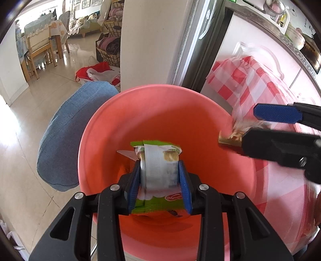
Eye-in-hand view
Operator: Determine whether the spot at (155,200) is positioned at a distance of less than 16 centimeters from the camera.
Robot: Yes.
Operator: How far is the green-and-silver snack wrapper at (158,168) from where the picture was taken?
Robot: 10 centimeters.
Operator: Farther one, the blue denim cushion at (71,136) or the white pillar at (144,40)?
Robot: The white pillar.
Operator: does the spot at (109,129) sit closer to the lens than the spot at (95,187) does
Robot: No.
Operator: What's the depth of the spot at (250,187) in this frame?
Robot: 11 centimeters.
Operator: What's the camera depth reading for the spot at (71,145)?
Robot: 17 centimeters.
